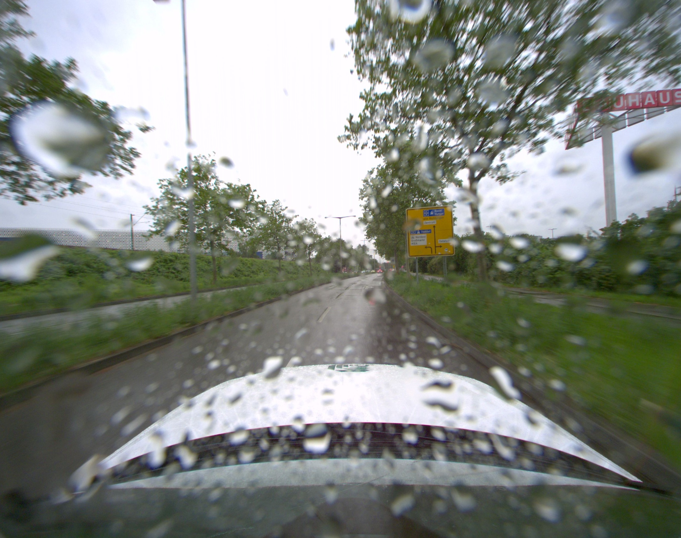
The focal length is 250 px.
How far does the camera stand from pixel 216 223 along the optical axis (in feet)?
72.0

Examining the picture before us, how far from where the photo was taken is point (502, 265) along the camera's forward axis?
19658 mm

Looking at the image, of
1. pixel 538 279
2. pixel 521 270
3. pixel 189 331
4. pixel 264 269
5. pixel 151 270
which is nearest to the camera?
pixel 189 331

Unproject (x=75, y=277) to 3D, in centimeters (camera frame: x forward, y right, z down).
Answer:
(2693, -2854, 102)

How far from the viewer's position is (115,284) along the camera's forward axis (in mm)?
28441

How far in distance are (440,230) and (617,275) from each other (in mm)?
8095

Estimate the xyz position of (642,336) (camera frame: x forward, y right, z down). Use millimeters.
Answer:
(3987, 4648, 1060)

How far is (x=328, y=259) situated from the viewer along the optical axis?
70058mm

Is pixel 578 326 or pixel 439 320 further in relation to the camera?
pixel 439 320

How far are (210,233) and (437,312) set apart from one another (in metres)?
22.9

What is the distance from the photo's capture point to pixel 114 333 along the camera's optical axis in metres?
4.66

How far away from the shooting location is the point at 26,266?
24381 millimetres

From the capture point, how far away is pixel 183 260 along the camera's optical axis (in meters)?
43.2

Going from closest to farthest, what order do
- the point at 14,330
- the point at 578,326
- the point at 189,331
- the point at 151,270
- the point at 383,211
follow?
the point at 14,330 < the point at 578,326 < the point at 189,331 < the point at 383,211 < the point at 151,270

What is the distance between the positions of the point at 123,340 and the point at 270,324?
127 inches

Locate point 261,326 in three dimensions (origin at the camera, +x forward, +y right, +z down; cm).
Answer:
(683, -224, 155)

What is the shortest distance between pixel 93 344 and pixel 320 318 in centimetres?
490

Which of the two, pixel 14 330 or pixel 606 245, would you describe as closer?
pixel 14 330

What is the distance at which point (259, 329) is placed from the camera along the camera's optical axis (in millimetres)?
6520

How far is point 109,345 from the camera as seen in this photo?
4.39m

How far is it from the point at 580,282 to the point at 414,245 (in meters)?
8.29

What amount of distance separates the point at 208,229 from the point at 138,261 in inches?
829

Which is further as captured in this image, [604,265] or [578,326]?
[604,265]
